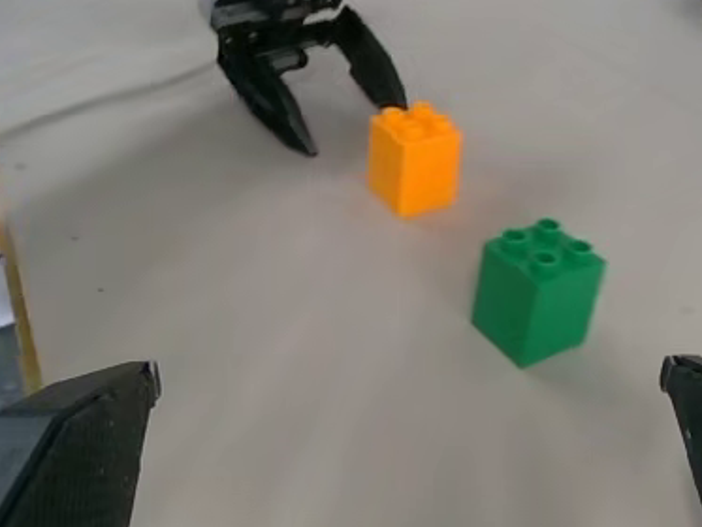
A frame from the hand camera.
Report the depth value at the orange cube. If something is missing from the image, reply 'not visible'.
337 mm.
Depth reading at the surface at 531,352?
266 mm.
